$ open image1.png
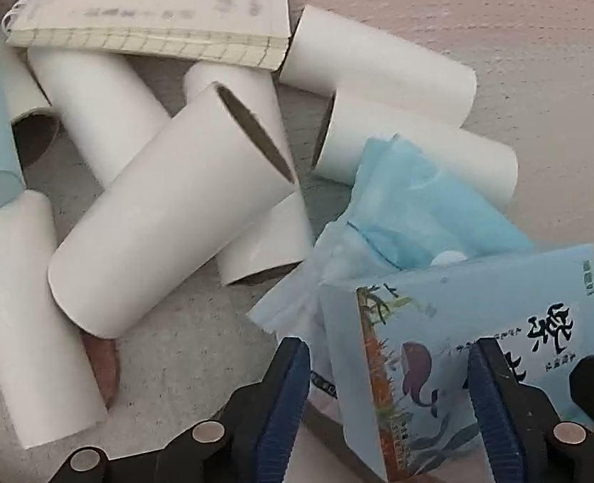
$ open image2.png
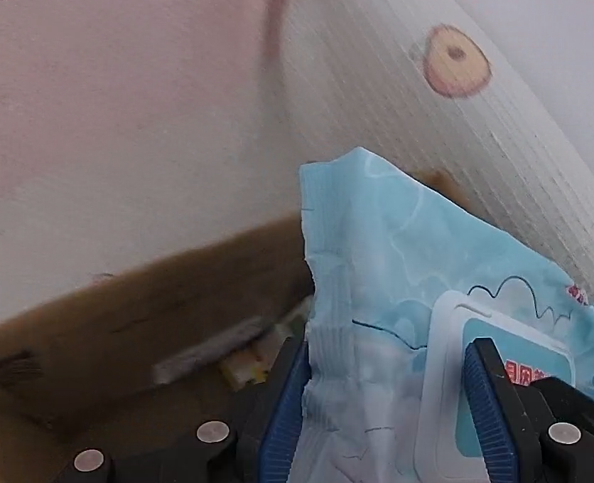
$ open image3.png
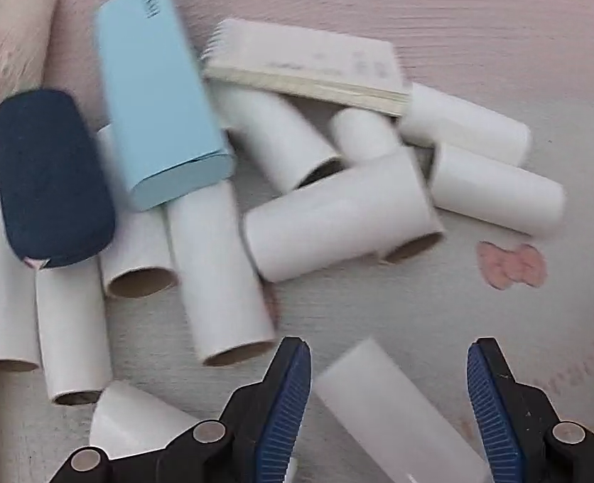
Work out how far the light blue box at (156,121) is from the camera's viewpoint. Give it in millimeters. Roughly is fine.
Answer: about 215 millimeters
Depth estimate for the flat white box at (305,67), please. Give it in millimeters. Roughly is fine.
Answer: about 272 millimeters
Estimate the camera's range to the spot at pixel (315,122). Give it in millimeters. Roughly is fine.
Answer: about 288 millimeters
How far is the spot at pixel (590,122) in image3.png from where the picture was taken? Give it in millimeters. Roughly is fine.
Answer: about 353 millimeters
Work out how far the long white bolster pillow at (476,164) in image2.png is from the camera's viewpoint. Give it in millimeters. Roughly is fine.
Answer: about 279 millimeters
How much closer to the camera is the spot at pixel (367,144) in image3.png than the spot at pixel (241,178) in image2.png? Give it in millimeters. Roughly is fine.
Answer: 159 millimeters
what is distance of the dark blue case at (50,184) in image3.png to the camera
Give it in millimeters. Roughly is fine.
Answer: about 195 millimeters
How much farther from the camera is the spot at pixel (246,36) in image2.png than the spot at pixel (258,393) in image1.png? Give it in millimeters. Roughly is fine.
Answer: 288 millimeters
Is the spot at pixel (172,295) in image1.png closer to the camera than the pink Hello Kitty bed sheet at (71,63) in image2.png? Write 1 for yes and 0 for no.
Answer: 1
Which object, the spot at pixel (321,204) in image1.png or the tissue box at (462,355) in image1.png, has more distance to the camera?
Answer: the spot at pixel (321,204) in image1.png
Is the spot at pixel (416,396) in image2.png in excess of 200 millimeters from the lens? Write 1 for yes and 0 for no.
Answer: 0
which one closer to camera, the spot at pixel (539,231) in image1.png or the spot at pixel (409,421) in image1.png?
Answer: the spot at pixel (409,421) in image1.png
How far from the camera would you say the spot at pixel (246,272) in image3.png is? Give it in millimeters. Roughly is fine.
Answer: about 231 millimeters
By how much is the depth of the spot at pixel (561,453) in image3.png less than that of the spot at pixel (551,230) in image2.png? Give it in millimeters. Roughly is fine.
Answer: 196 millimeters
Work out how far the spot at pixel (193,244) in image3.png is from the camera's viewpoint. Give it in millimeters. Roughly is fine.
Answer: about 231 millimeters
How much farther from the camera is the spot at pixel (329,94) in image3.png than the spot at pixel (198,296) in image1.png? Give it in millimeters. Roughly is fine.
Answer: 71 millimeters
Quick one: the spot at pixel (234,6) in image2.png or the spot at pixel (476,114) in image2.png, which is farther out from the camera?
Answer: the spot at pixel (234,6) in image2.png
